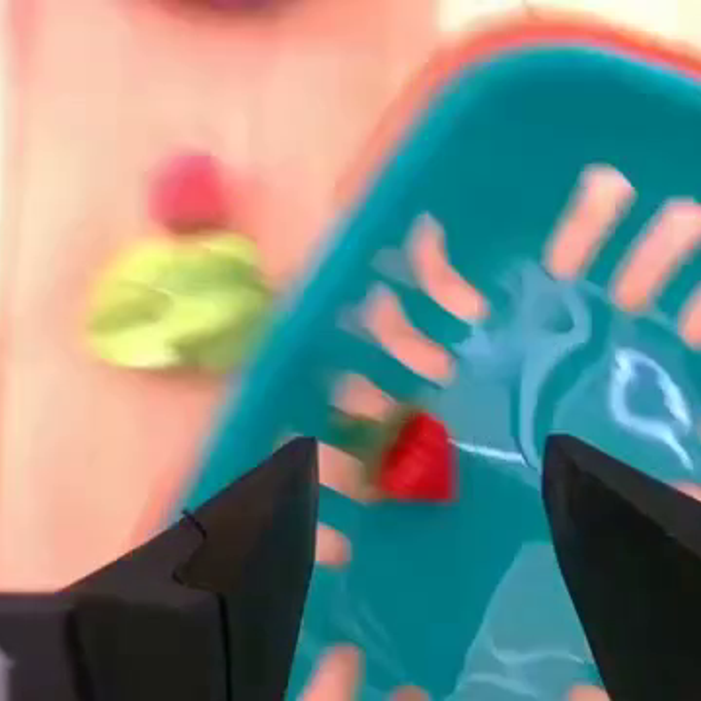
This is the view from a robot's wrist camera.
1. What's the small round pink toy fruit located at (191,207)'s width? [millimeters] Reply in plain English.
A gripper closing on the small round pink toy fruit located at (191,207) needs an opening of about 29 mm.
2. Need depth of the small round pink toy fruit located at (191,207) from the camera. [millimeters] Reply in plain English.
The small round pink toy fruit located at (191,207) is at a depth of 241 mm.
